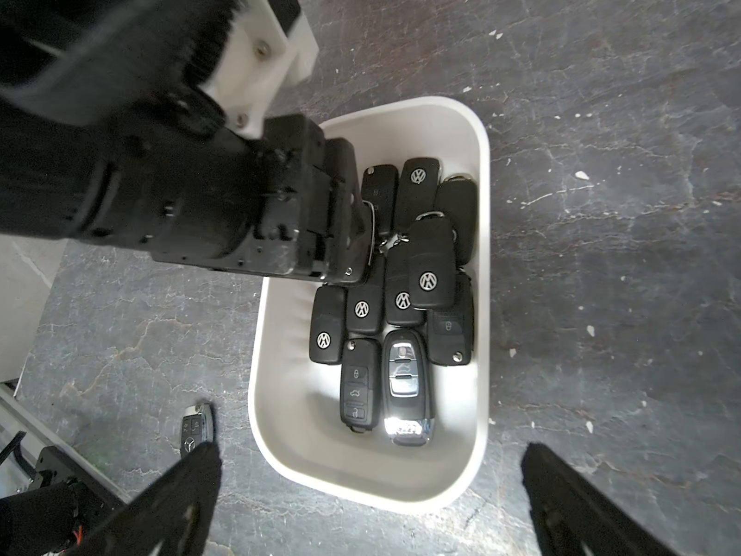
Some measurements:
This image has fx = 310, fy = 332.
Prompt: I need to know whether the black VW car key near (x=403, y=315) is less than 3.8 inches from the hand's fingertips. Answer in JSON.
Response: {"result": false}

